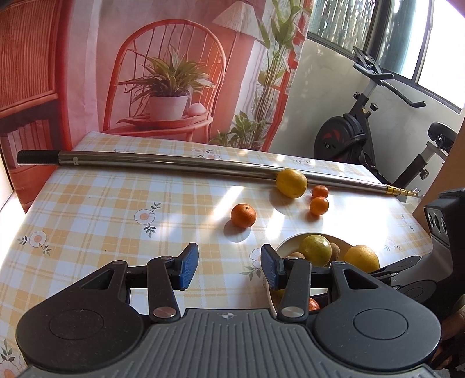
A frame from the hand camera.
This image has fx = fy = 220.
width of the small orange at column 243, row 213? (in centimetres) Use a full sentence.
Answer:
The real-world width of the small orange at column 243, row 213 is close to 3.8 centimetres.
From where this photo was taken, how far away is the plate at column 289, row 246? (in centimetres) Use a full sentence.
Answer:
From where the picture was taken, the plate at column 289, row 246 is about 28.7 centimetres away.
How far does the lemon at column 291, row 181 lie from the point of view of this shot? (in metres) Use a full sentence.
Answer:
Relative to the camera, the lemon at column 291, row 181 sits at a depth of 0.390 metres.
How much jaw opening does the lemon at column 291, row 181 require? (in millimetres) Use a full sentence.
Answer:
Measured across, the lemon at column 291, row 181 comes to 62 millimetres.
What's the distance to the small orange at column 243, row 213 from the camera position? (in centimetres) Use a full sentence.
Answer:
The small orange at column 243, row 213 appears at a camera distance of 31.1 centimetres.
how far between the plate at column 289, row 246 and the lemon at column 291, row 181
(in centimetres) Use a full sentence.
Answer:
The distance of the plate at column 289, row 246 from the lemon at column 291, row 181 is about 14.4 centimetres.
